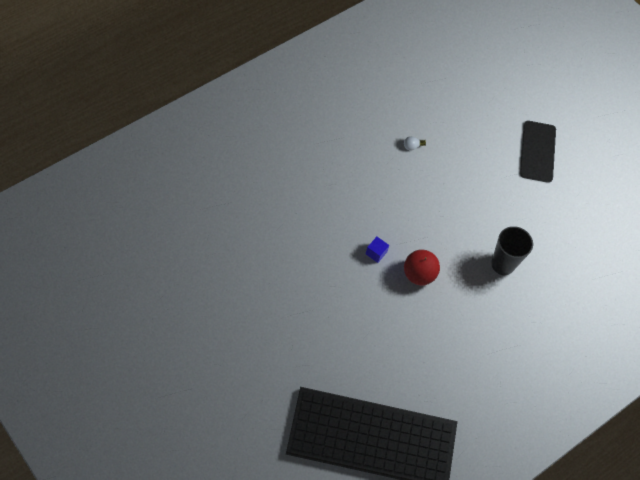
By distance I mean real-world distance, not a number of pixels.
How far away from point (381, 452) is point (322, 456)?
0.355 ft

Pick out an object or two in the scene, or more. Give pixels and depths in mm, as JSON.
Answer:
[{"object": "phone", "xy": [538, 151], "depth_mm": 2275}, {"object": "keyboard", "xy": [371, 437], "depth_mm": 1937}]

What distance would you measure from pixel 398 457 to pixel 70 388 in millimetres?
615

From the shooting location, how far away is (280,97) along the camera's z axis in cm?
228.6

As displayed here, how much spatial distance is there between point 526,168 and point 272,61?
1.972 feet

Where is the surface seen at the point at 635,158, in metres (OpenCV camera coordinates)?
(0.688, -0.178, 2.301)

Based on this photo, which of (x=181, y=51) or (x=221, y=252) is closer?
(x=221, y=252)

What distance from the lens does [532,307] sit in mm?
2110

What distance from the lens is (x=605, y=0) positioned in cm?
250.2

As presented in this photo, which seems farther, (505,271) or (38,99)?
(38,99)

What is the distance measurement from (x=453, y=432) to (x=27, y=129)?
5.216 feet

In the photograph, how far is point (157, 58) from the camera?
309.1 cm

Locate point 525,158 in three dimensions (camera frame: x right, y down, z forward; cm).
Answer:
(44.1, -17.5, 226.3)

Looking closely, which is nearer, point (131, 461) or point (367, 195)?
point (131, 461)

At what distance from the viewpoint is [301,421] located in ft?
6.358

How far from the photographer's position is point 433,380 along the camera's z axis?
201.8 cm

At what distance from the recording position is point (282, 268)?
2097 mm

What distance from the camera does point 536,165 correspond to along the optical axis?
7.407 ft
